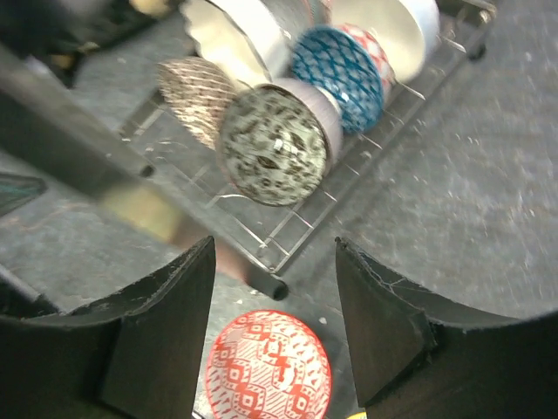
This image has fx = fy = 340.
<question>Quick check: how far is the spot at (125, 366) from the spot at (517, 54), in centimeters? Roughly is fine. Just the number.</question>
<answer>52</answer>
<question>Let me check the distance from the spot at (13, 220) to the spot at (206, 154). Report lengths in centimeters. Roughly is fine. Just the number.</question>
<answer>33</answer>
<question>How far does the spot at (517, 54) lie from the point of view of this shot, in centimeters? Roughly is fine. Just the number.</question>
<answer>41</answer>
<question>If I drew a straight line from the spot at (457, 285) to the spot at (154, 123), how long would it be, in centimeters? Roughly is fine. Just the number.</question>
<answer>46</answer>
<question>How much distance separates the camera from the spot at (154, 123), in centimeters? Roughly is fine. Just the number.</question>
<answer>51</answer>
